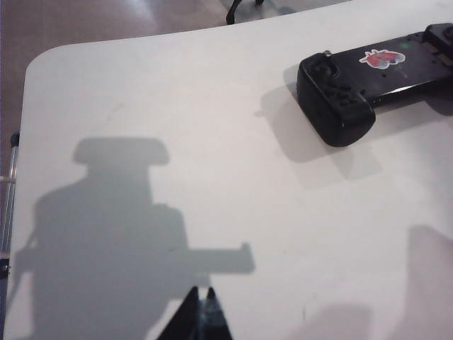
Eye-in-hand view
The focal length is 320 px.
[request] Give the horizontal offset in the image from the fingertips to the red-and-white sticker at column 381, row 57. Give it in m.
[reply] 0.173 metres to the right.
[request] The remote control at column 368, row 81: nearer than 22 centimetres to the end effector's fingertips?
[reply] Nope.
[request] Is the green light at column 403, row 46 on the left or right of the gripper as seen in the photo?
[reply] Right.
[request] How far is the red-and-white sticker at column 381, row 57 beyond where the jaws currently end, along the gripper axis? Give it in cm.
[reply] Around 31.3 centimetres.
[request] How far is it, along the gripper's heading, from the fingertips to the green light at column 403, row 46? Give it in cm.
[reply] Around 33.1 centimetres.
